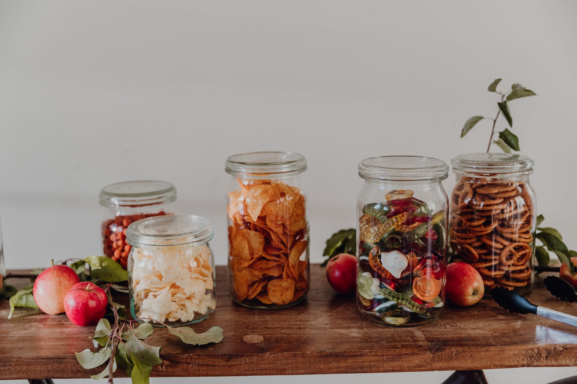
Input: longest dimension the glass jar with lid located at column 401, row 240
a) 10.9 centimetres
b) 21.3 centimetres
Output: b)
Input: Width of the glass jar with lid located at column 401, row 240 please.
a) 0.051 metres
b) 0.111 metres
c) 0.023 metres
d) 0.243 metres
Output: b)
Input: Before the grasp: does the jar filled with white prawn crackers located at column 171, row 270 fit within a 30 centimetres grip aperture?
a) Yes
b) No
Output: a)
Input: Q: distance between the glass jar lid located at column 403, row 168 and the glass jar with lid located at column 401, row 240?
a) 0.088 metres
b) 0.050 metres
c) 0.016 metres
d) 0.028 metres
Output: a)
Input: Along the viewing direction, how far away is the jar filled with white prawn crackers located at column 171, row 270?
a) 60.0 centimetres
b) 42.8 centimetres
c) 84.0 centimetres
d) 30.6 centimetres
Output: c)
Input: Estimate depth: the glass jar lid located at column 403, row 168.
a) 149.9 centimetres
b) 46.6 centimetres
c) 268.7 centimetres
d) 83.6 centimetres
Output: d)
